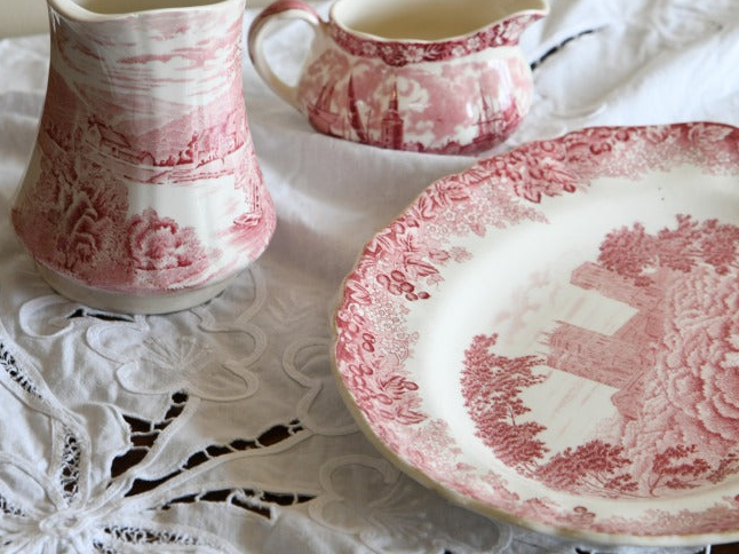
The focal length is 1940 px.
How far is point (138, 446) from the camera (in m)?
0.760
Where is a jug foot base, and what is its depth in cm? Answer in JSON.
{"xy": [129, 297], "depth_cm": 80.9}
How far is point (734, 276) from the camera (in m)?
0.841
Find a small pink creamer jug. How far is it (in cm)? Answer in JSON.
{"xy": [145, 121], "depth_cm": 78.1}
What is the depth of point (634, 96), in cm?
97.1
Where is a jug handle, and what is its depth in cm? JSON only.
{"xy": [262, 34], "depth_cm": 94.8}
